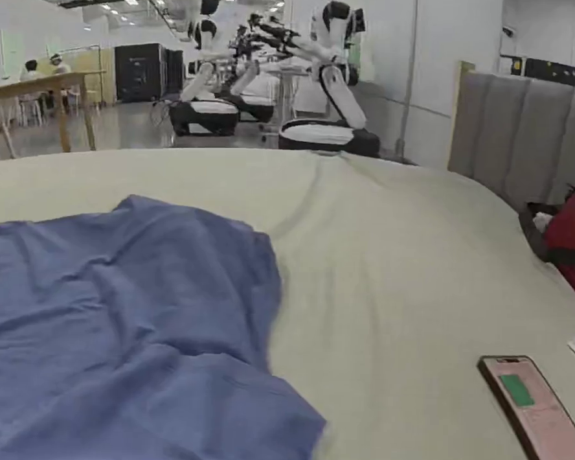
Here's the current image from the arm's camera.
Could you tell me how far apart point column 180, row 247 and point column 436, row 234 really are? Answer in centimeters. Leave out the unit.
44.8
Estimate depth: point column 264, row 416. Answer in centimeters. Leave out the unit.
21.9
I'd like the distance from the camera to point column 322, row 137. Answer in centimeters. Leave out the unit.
250.6
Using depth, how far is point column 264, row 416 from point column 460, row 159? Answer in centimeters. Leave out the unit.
113.8
